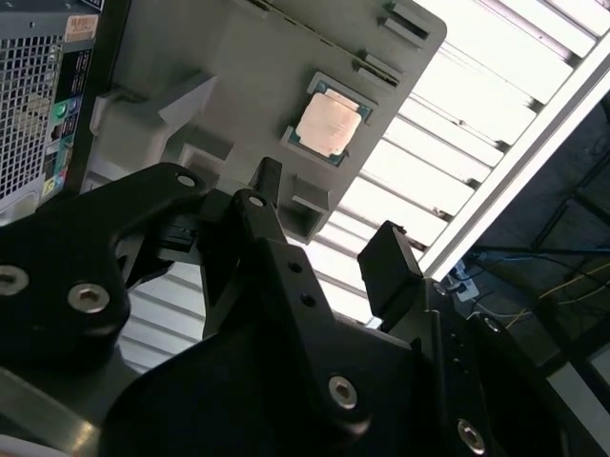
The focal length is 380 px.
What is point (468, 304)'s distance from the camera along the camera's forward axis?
1.439m

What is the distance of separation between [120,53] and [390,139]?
0.227 metres

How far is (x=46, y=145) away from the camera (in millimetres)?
277

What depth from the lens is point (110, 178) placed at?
0.351 m

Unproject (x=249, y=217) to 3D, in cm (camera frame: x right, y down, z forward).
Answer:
(-1.5, -0.2, 10.2)

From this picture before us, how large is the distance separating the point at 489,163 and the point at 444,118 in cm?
6.1

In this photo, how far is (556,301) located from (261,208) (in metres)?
1.669

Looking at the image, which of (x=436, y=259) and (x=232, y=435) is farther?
(x=436, y=259)

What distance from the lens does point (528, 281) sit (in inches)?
54.26

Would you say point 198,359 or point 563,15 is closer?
point 198,359

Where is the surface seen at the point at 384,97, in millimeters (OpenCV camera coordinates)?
(65, -103, 301)

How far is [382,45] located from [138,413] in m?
0.294

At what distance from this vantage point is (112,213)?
0.081 meters

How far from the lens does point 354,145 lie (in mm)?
321

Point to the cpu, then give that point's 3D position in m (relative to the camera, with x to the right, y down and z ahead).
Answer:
(329, 123), at (0.020, -0.082, 0.299)

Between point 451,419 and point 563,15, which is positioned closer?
point 451,419

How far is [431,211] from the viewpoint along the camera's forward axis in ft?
1.185

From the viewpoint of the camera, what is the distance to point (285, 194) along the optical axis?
1.139ft
